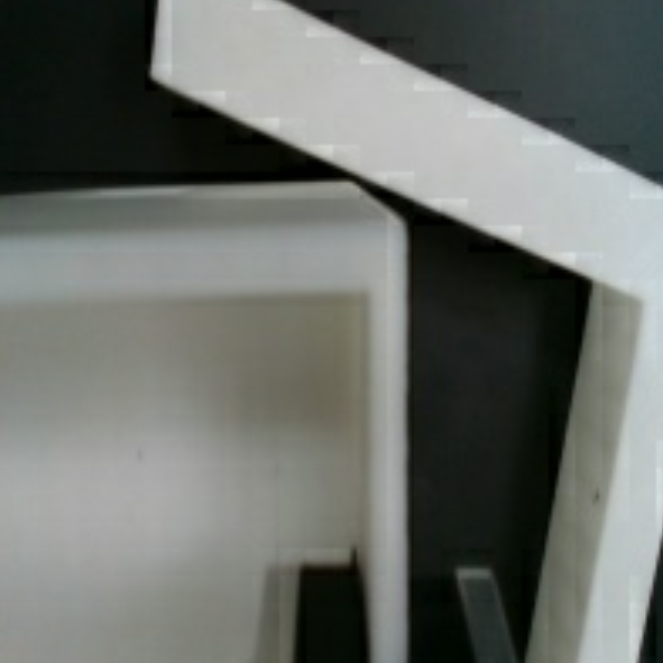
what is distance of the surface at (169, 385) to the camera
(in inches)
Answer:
3.9 inches
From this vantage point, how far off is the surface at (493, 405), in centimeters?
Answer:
19.3 centimeters
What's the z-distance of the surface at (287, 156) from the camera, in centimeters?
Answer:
18.0 centimeters
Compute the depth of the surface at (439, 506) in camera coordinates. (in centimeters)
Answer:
19.6 centimeters
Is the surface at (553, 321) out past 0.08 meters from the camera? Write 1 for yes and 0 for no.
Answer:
1
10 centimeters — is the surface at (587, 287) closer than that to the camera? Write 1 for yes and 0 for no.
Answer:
0
